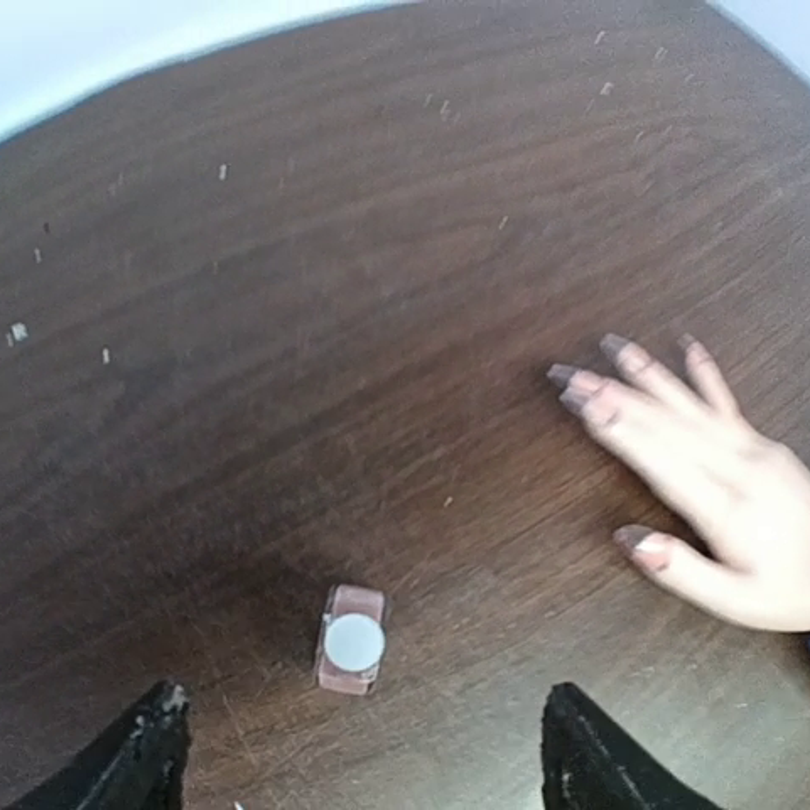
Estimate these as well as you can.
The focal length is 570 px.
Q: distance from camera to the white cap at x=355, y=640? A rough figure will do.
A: 16 centimetres.
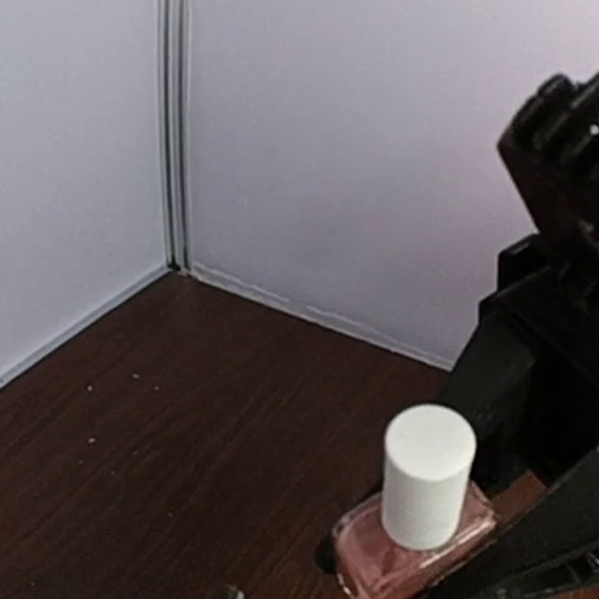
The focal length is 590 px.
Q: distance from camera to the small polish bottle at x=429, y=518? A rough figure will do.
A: 11 centimetres.
